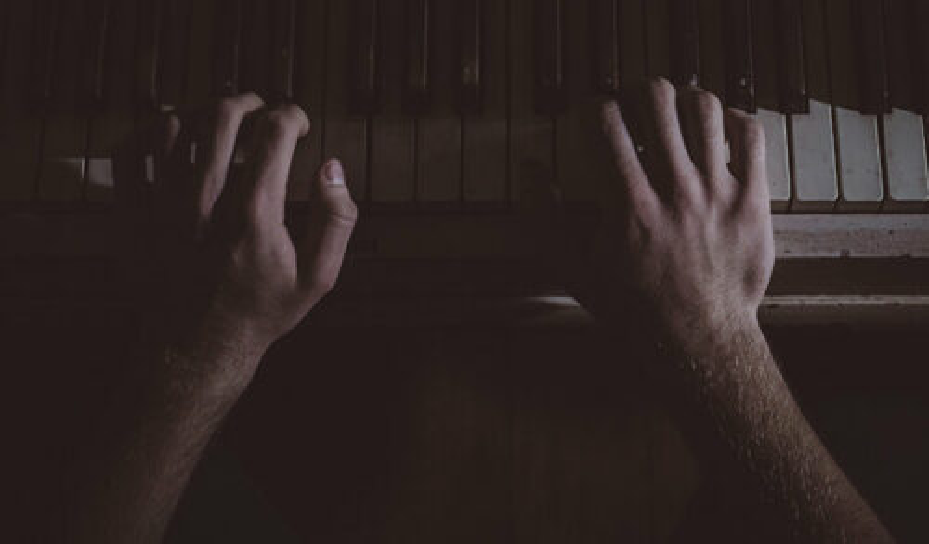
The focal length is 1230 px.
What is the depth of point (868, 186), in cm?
59.2
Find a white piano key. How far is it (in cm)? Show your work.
Location: (812, 160)
Edge pixels: (812, 101), (814, 210)
Span in pixels = √((814 − 812)² + (210 − 101)²) = 109 px
Real span ≈ 5.3 cm
Depth = focal length × real span / span in pixels = 1230 × 5.3 / 109 = 59.8 cm
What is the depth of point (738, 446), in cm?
54.6
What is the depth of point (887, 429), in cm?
70.7
